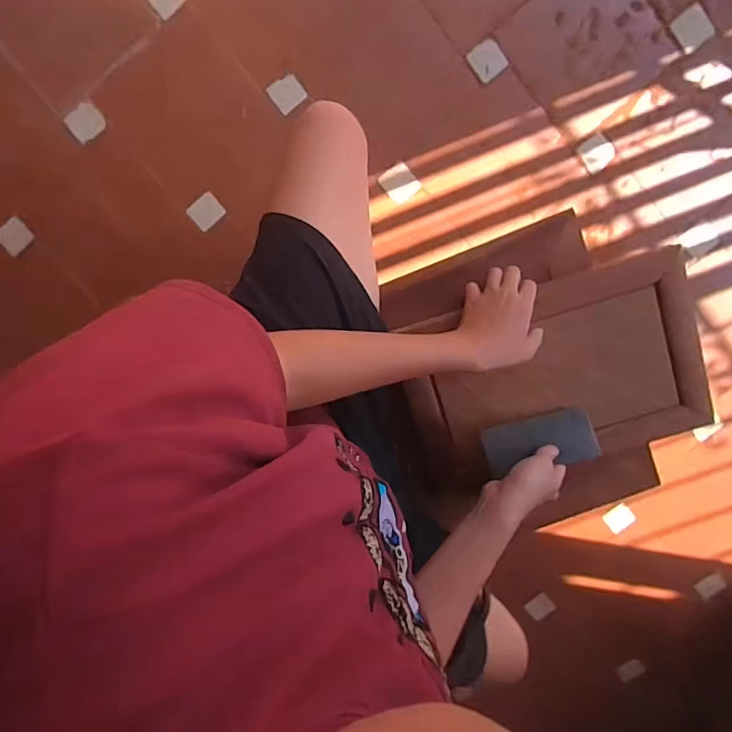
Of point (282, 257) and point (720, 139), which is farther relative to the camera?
point (720, 139)

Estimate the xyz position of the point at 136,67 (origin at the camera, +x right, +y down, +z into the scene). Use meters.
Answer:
(-0.490, -0.641, 1.034)

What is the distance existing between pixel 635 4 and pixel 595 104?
0.716ft

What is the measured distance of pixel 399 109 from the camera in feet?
3.554

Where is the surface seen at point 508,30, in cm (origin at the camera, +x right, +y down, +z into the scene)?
(30.3, -71.0, 99.6)

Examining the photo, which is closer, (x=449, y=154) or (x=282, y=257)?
(x=282, y=257)

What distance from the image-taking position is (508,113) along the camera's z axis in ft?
3.344

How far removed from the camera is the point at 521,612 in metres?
1.278

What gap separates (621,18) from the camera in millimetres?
992

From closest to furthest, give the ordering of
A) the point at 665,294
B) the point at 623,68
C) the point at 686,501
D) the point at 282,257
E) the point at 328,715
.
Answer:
the point at 328,715
the point at 282,257
the point at 665,294
the point at 623,68
the point at 686,501

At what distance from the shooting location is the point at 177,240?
3.763 feet

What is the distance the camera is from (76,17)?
100.3cm

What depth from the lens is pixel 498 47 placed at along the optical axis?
99.3 centimetres

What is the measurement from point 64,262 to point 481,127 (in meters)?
0.987

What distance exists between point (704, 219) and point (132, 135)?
129.1cm

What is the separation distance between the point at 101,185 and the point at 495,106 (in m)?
0.891

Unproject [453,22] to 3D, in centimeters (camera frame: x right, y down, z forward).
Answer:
(18.7, -72.9, 100.2)

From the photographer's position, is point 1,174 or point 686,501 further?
point 686,501

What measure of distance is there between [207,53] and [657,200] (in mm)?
1033

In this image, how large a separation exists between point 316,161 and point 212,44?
690 millimetres

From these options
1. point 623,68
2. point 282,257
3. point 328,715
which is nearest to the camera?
point 328,715

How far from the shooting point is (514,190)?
3.485 ft

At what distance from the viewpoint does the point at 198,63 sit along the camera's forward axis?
1033mm
